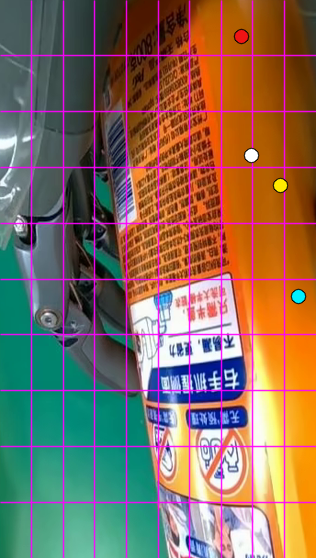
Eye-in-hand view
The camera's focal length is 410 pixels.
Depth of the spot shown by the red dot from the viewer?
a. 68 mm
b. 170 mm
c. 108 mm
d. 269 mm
c.
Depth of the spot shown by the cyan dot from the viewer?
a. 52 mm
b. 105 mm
b.
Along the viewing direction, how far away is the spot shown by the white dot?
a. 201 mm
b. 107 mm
b.
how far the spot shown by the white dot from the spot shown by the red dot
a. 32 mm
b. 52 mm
a.
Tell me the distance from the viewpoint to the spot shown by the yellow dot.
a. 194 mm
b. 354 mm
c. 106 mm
c.
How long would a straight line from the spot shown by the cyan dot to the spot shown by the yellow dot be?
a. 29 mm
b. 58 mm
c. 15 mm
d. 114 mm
a.
